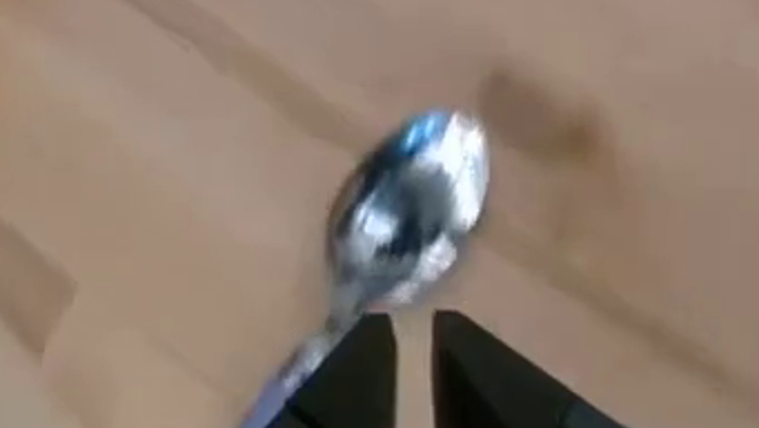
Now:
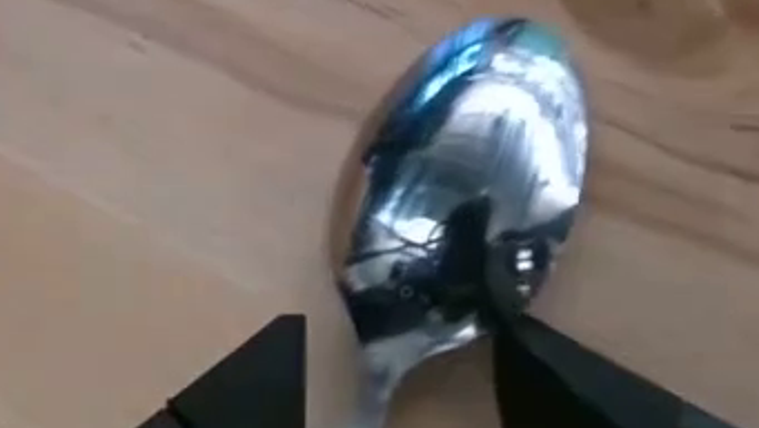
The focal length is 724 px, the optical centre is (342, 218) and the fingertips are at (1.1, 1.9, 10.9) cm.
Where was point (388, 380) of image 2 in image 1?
[346, 308]
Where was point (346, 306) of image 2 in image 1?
[330, 263]
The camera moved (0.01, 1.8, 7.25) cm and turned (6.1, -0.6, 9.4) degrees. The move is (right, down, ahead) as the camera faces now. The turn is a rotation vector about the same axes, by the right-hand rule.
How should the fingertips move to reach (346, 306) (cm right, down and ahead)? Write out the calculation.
Same point in image 1: (330, 263)
Lens distortion: small
With the camera's turn undone = (330, 263) rotated by (-6.1, 0.6, -9.4) degrees = (351, 342)
Disparity in y = 342 − 306 = 36 px
Pixels from centre = 342 − 218 = 124 px
Depth = (focal length × move down − pixels from centre × move ahead) / disparity = (724 × 1.8 − 124 × 7.25) / 36 = (1303.2 − 899) / 36 = 404.2 / 36 = 11.2 cm
Right of the camera = (x − centre x) × depth / focal length = (346 − 342) × 11.2 / 724 = 0.1 cm
Down from the camera = (y − centre y) × depth / focal length = (306 − 218) × 11.2 / 724 = 1.4 cm
From the fingertips = (right, down, depth) − fingertips = (0.1, 1.4, 11.2) − (1.1, 1.9, 10.9) = (-1.0, -0.5, 0.3) cm
Between the fingers? yes
